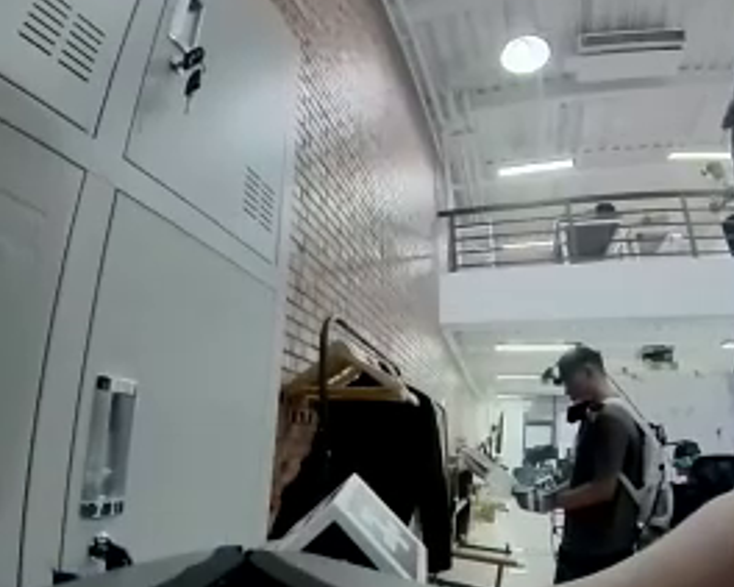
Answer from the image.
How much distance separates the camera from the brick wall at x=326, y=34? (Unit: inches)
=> Estimated at 91.5 in.
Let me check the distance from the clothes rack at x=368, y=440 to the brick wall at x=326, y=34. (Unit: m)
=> roughly 2.223 m
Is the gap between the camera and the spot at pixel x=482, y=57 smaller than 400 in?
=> yep
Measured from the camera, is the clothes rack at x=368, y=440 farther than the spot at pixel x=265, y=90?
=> yep
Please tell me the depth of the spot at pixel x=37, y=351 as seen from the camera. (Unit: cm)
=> The depth is 20.4 cm.
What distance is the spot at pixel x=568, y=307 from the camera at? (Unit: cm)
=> The depth is 485.2 cm.
